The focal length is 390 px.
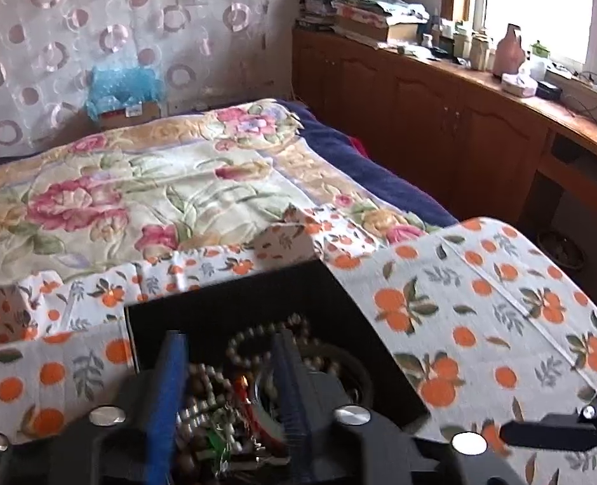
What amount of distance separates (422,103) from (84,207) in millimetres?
1302

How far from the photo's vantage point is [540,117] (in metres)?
1.053

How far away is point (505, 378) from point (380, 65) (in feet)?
5.297

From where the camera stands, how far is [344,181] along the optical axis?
1045 mm

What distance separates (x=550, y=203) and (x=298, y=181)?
1.088 meters

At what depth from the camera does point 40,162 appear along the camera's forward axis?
103.6 cm

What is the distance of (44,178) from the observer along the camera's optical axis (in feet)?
3.167

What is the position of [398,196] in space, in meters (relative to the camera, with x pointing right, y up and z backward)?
(0.266, 0.119, -1.004)

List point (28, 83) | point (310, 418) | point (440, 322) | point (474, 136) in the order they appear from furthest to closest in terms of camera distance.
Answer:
point (28, 83), point (474, 136), point (440, 322), point (310, 418)

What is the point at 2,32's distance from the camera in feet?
3.928

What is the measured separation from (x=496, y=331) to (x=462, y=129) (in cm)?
125.6

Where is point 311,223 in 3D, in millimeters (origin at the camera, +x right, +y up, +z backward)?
(25, 37, -753)

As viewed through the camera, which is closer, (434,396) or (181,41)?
(434,396)

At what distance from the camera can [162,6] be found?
5.197 ft

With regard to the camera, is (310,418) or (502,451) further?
(502,451)

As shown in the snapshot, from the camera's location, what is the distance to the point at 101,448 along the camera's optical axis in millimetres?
62

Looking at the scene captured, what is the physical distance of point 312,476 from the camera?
0.068 m

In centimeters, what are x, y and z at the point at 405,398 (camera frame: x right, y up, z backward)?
(5.9, -8.1, -18.9)

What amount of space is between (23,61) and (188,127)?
100.6 centimetres

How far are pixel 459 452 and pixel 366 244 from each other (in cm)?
76.0

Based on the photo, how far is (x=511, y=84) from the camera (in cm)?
114.4

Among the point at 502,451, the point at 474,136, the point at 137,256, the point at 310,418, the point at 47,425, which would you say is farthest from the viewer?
the point at 474,136

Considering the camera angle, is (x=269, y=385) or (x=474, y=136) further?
(x=474, y=136)
